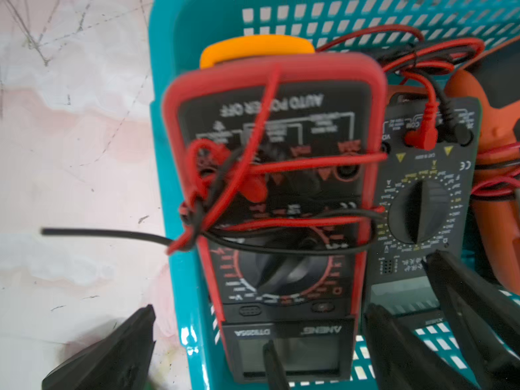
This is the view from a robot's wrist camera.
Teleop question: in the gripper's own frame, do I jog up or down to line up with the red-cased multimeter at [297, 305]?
The gripper should go down.
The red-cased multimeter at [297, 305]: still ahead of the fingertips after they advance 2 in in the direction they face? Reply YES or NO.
NO
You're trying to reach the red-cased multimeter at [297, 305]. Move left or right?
Right, I think.
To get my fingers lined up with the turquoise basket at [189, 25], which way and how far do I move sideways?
I'd say 4.1 cm left.
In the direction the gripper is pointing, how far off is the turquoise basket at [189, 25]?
Still 9.3 cm.
